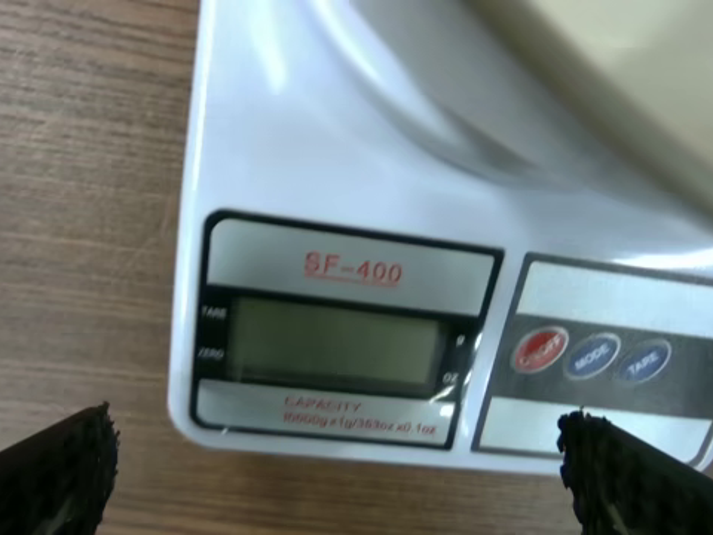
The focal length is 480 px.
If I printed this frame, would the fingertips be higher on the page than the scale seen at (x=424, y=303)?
No.
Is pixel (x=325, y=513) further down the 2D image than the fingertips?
Yes.
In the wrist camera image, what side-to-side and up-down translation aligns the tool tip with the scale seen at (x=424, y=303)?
Just 0.02 m right and 0.01 m up.
